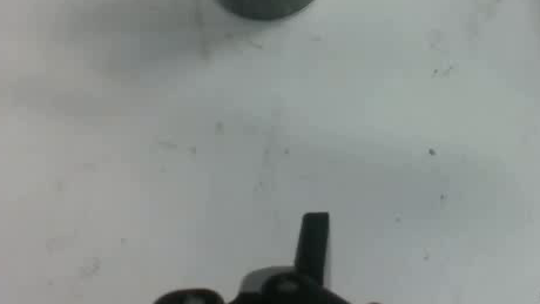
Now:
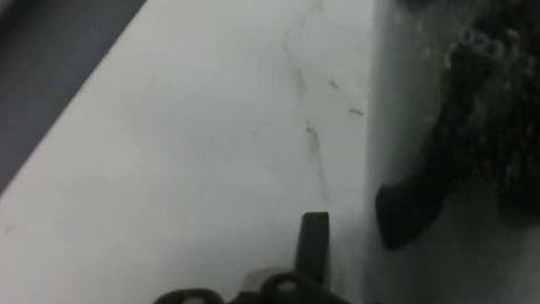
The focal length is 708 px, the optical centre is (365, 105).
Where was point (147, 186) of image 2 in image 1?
out of view
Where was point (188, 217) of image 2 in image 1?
out of view
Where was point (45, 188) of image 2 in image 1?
out of view
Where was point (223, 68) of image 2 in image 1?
out of view
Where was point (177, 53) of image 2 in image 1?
out of view
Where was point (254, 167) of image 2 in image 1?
out of view
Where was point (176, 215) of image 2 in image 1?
out of view
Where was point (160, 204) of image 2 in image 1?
out of view
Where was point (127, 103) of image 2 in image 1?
out of view
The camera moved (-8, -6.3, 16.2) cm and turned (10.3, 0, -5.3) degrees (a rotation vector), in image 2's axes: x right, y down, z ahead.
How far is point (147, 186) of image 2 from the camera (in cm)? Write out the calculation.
Same point in image 1: out of view, so can't triangulate
Depth by eye ≈ 24.5 cm
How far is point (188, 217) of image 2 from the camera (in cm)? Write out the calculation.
Same point in image 1: out of view, so can't triangulate
Depth by eye ≈ 23.8 cm
